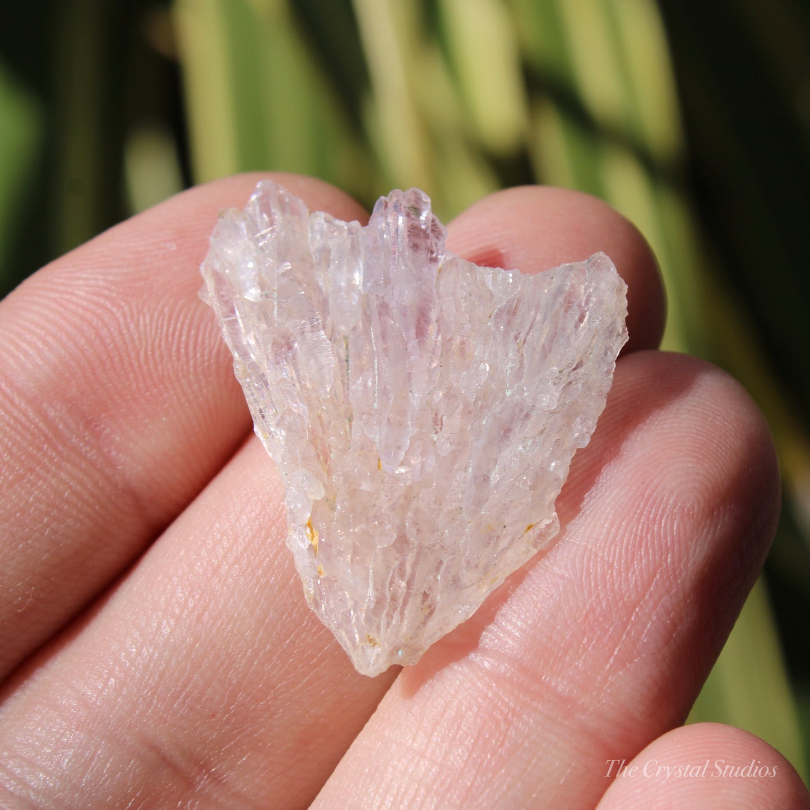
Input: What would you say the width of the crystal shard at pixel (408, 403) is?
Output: 0.029 meters.
